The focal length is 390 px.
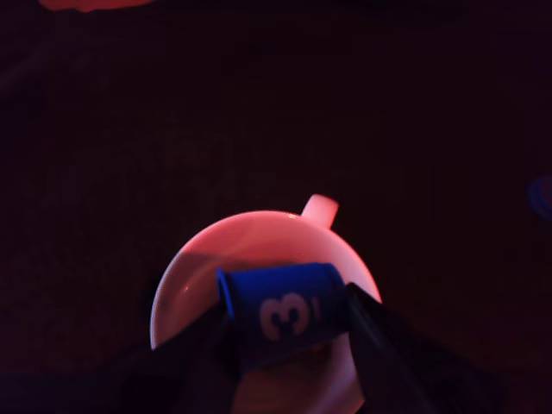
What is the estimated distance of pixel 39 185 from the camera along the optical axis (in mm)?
235

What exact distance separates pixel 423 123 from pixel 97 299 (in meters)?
0.24

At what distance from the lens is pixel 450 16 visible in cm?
33.5

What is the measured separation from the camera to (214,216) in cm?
23.6

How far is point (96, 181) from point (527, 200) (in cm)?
27.8

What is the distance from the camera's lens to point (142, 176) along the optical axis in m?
0.24

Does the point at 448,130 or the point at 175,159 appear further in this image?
the point at 448,130

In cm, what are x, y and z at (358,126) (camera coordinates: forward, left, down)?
(27.8, -5.7, -6.0)

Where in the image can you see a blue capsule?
(280,314)

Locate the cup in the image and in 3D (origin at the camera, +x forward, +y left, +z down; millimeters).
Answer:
(207, 260), at (154, 28, 20)

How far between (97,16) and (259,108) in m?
0.14

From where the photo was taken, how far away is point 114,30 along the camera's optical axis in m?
0.29

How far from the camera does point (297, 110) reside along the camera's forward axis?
28.0 cm

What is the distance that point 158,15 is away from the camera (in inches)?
11.98

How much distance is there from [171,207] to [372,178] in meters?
0.13

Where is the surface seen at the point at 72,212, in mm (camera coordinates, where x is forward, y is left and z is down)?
(229, 121, 1)

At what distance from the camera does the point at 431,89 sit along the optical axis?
300mm

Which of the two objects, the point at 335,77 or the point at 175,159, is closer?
the point at 175,159

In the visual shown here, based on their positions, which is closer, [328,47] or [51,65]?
[51,65]
